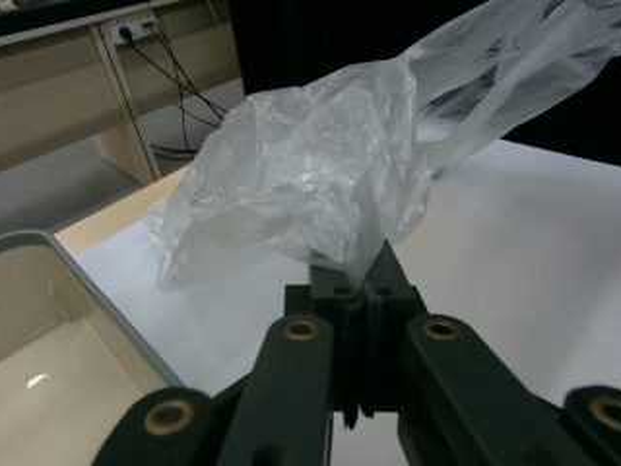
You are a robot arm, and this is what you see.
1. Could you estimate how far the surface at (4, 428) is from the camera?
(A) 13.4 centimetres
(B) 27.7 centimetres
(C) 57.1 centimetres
(B)
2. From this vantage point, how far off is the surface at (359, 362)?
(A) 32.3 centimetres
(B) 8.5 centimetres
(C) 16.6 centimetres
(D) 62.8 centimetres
(B)
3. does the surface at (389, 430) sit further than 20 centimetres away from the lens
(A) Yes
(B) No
(A)
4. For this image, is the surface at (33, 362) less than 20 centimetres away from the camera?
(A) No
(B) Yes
(A)
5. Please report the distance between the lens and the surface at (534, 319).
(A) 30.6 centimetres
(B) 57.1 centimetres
(A)
